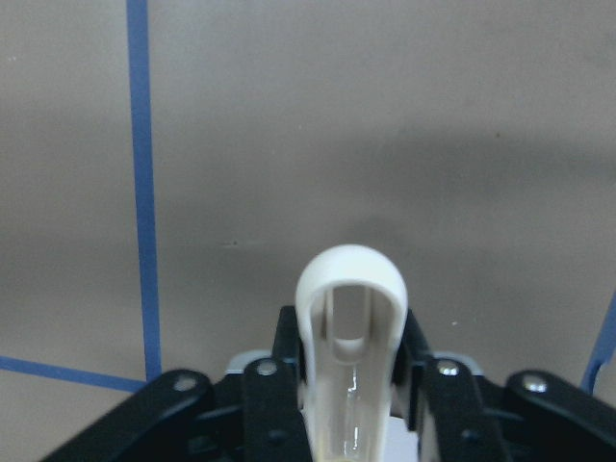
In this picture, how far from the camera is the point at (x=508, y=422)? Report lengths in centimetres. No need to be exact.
11 cm
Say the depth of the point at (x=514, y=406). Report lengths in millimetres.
104 mm
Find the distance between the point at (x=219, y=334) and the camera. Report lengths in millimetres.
252 mm
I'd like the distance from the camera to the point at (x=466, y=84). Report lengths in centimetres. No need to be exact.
20 cm
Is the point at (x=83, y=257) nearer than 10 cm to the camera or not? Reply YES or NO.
NO
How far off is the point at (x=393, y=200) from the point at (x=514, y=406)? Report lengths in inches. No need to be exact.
5 in
